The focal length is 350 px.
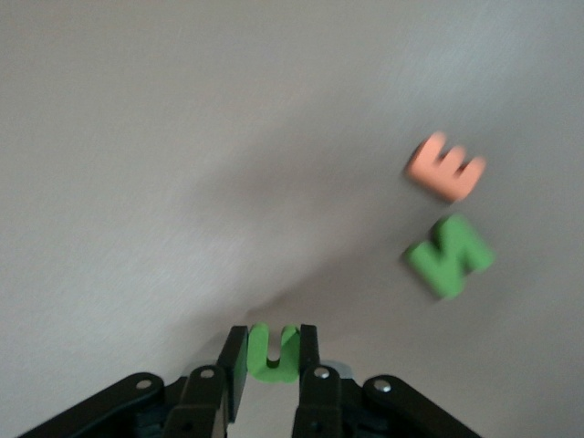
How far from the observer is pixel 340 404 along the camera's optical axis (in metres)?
0.100

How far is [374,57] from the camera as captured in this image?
17.9cm

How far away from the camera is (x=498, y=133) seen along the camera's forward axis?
0.597 feet

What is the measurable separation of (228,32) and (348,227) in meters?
0.115

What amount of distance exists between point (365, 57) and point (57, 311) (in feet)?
0.655

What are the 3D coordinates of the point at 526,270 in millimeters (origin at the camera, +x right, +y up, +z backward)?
(121, -25, -183)

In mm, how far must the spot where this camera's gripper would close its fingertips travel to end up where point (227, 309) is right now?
33

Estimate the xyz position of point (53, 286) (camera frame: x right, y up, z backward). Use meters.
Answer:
(-0.119, -0.032, -0.173)

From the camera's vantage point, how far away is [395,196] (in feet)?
0.591

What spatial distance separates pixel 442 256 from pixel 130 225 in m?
0.156

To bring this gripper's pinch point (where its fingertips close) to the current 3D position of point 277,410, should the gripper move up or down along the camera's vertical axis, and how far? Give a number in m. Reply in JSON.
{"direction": "down", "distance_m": 0.033}

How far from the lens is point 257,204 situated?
177mm

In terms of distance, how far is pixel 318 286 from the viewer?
179mm

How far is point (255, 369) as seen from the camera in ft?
0.518

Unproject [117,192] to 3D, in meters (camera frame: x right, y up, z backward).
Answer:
(-0.088, 0.015, -0.174)

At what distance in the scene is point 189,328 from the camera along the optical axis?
176 mm

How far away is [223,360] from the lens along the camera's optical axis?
12.8cm

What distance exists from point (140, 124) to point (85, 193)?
44 mm

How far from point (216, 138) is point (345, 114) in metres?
0.066

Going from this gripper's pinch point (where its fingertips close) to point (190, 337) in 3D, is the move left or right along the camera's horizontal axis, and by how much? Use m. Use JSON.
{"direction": "left", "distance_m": 0.042}

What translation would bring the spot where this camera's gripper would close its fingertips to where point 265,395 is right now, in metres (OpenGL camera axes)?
(-0.005, -0.025, -0.014)

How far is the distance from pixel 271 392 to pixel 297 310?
0.144 feet
